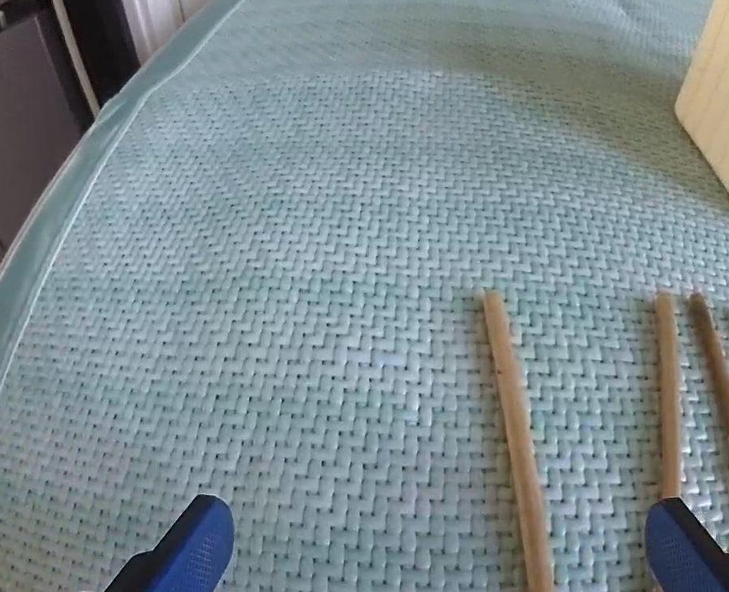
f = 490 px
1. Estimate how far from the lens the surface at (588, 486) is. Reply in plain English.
It's 12.6 centimetres away.
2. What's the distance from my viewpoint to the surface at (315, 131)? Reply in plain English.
Its depth is about 24.2 centimetres.
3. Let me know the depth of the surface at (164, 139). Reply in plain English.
Around 25.2 centimetres.
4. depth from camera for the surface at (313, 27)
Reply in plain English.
It's 33.4 centimetres away.
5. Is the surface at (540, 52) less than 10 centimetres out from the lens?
No
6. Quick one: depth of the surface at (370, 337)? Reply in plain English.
16.4 centimetres, roughly.
